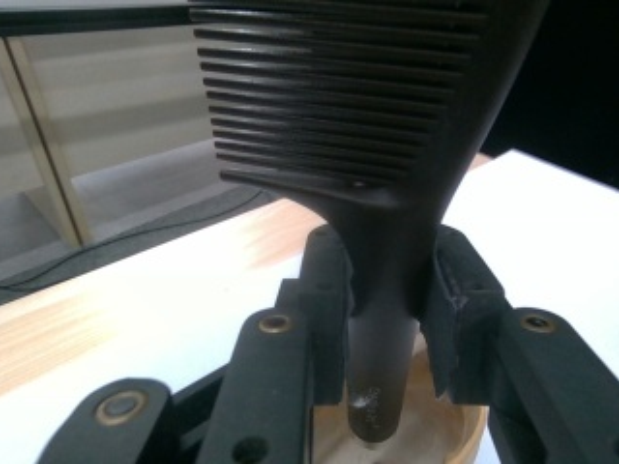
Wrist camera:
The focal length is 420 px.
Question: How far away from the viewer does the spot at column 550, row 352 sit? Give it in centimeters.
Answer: ~5.9 centimeters.

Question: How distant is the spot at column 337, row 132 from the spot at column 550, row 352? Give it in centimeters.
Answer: ~4.9 centimeters.

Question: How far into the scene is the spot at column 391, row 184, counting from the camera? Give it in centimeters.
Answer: ~7.6 centimeters.

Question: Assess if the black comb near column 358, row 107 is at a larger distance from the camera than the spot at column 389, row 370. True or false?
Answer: False.

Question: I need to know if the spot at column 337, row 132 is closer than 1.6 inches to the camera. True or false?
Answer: False.

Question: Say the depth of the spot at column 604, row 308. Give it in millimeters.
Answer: ~283 millimeters.

